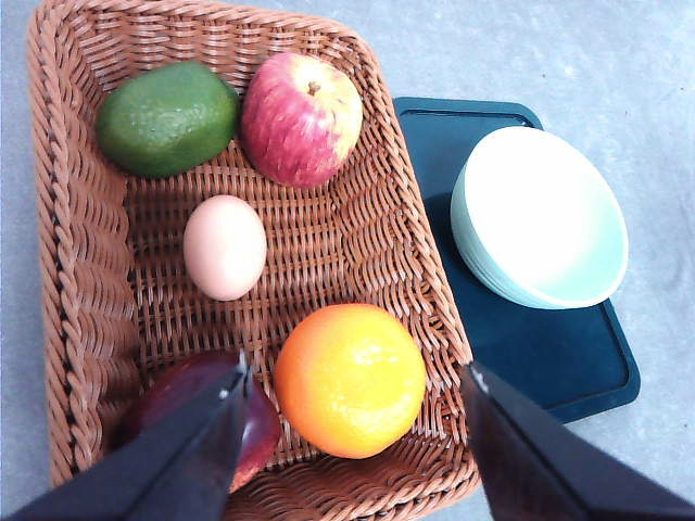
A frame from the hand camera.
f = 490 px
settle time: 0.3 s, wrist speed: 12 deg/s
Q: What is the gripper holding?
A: Nothing
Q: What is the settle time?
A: 0.3 s
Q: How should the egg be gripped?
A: Grip it gently with light, even pressure so the shell doesn't crack.
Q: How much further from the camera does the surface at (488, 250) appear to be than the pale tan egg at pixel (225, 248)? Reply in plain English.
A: The offset in depth of the surface at (488, 250) relative to the pale tan egg at pixel (225, 248) is 6.3 centimeters.
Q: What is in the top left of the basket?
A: It is a green fruit that looks like an avocado or a lime.
